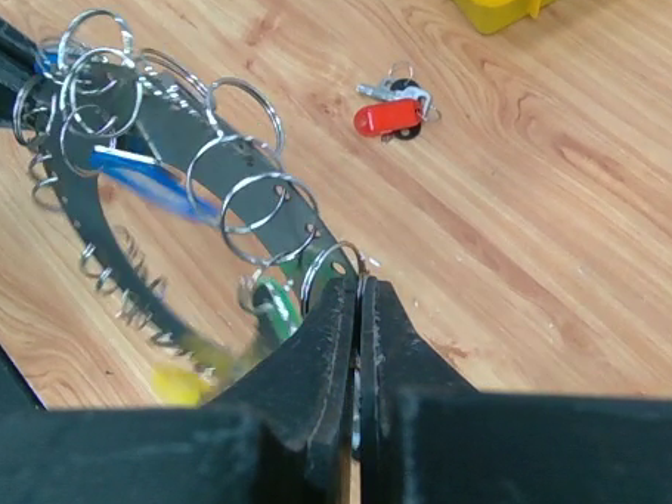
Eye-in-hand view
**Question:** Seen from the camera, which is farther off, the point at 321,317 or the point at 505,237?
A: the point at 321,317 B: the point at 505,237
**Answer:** B: the point at 505,237

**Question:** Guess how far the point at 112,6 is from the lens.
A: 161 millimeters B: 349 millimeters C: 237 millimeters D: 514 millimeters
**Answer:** D: 514 millimeters

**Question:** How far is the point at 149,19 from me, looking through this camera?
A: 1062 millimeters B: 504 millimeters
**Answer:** B: 504 millimeters

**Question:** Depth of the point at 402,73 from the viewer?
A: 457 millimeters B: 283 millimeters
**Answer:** A: 457 millimeters

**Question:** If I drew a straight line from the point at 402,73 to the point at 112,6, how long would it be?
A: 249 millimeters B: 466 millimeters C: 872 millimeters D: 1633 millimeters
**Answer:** A: 249 millimeters

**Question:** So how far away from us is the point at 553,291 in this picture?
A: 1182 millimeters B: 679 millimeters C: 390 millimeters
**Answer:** C: 390 millimeters

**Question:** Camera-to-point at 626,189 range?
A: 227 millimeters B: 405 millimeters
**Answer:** B: 405 millimeters

